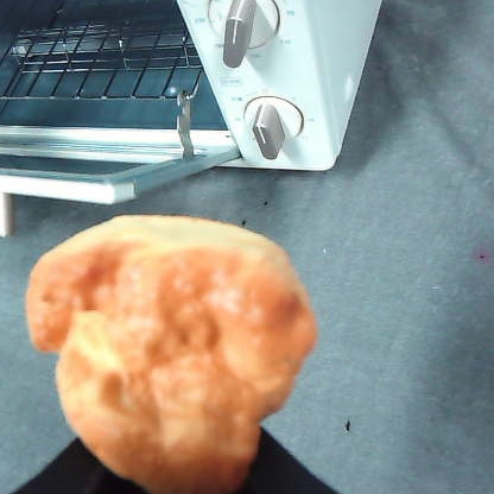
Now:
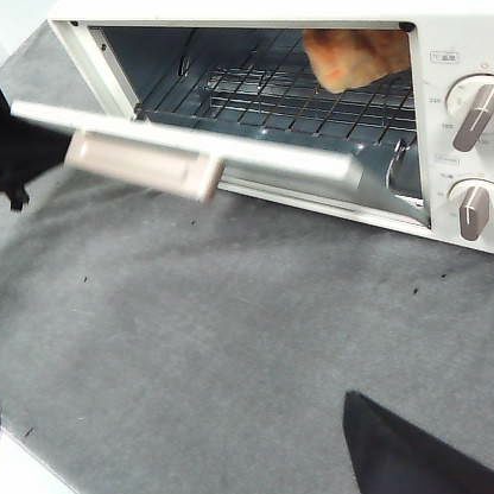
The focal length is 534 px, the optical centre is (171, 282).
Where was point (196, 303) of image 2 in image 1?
hidden
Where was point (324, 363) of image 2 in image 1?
hidden
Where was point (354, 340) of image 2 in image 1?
hidden
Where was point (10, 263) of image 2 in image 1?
out of view
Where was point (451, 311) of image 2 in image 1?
[277, 234]
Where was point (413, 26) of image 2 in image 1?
out of view
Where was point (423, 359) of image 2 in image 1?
hidden
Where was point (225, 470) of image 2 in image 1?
hidden
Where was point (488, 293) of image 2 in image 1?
[306, 210]
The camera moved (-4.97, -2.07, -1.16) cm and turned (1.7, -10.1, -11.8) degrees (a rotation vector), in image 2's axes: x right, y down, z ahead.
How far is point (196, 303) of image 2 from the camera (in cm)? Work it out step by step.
In image 1: hidden, so can't triangulate
Depth by eye ≈ 46.8 cm
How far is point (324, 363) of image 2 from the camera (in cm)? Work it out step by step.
In image 1: hidden, so can't triangulate
Depth by eye ≈ 39.2 cm
